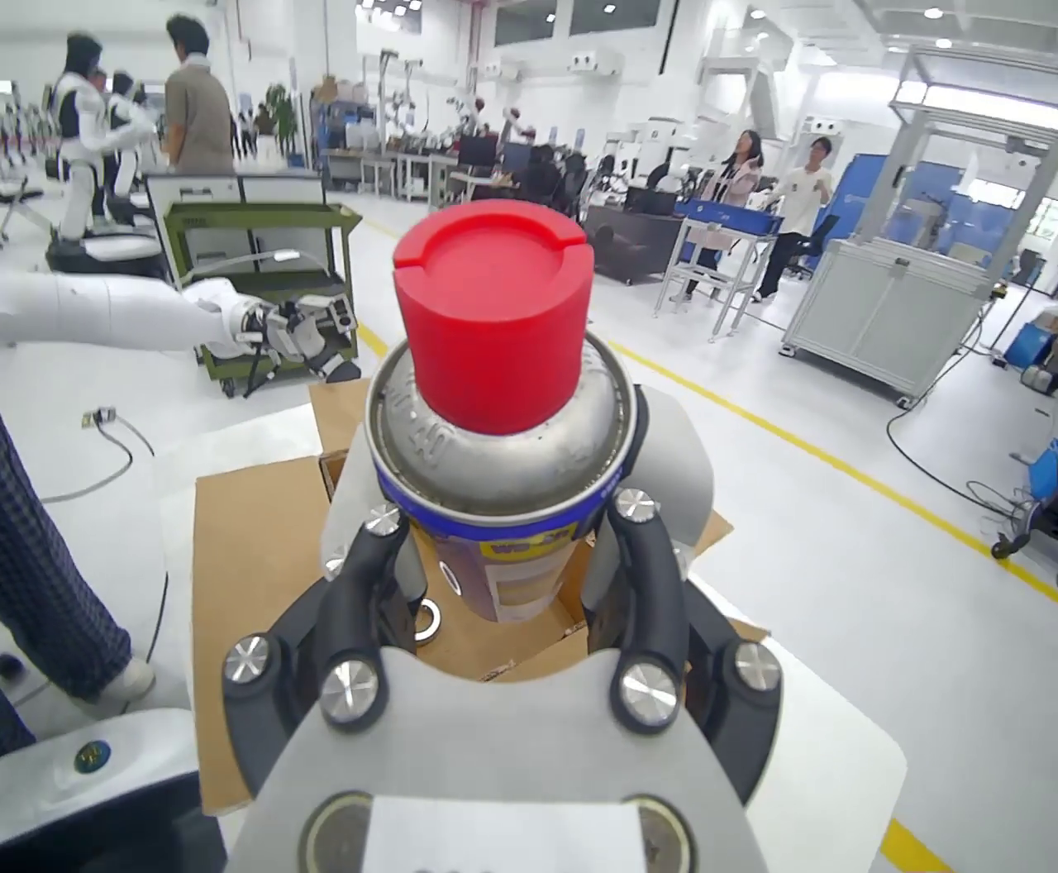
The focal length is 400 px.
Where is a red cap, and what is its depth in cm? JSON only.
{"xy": [493, 280], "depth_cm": 6.7}
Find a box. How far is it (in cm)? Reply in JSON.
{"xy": [259, 519], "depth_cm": 38.2}
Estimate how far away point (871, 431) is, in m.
2.222
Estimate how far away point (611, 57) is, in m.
5.169
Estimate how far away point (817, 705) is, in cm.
42.7
